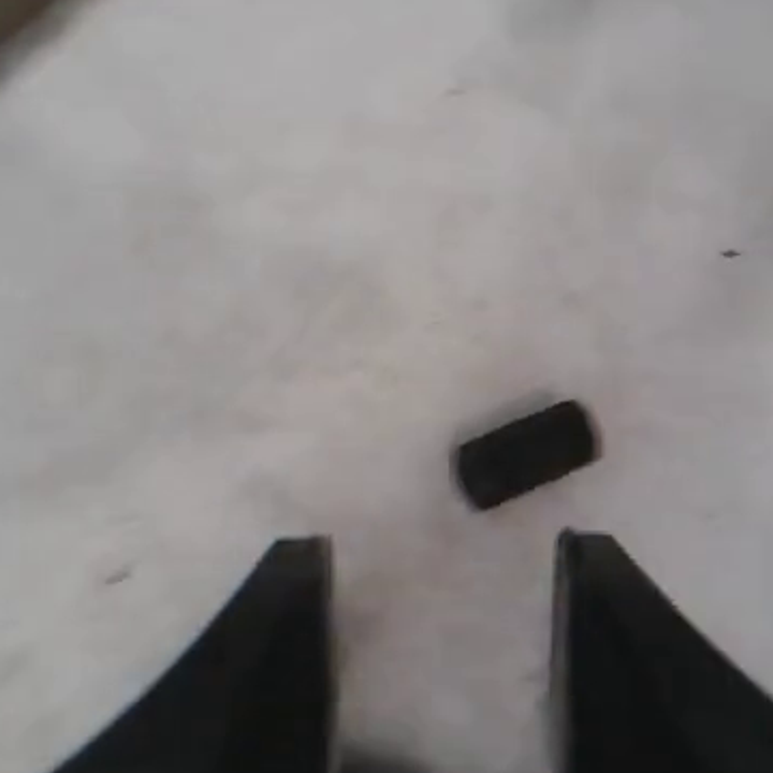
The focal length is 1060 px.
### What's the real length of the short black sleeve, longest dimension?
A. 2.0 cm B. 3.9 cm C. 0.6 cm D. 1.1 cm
B

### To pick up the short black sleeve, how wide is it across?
1.8 cm

